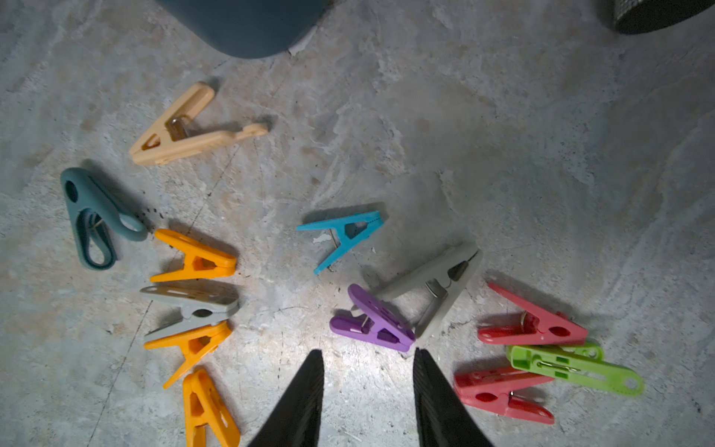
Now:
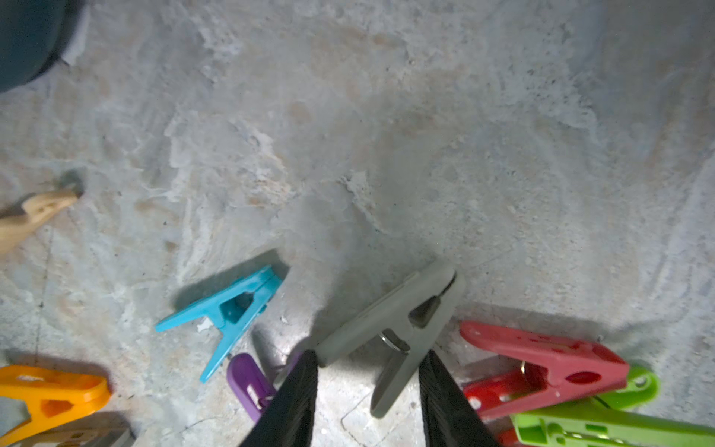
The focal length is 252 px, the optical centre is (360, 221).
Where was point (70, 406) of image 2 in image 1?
[214, 266]
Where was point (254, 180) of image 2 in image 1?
[383, 155]
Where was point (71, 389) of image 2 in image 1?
[218, 255]
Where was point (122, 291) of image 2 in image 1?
[270, 201]
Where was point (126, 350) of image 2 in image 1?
[258, 242]
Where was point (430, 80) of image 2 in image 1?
[505, 130]
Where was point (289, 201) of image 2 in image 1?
[401, 175]
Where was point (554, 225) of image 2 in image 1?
[558, 236]
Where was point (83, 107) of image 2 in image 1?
[290, 80]
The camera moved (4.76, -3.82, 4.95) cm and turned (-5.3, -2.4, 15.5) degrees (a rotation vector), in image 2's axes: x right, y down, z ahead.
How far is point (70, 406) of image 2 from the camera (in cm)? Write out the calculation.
In image 1: (214, 266)
Lens distortion: small, but non-square pixels can throw off triangulation
Depth: about 10.2 cm
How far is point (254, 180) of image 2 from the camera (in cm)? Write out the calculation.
In image 1: (383, 155)
Lens distortion: small
Without the rotation = (383, 155) rotated by (5.3, 2.4, -15.5) degrees = (372, 124)
Shift in x = 372 - 254 = 118 px
Pixels from centre = 372 - 360 = 12 px
Depth = (focal length * move right - pixels from centre * move ahead) / shift = (252 * 4.76 - 12 * 4.95) / 118 = (1199.52 - 59.4) / 118 = 1140.12 / 118 = 9.7 cm
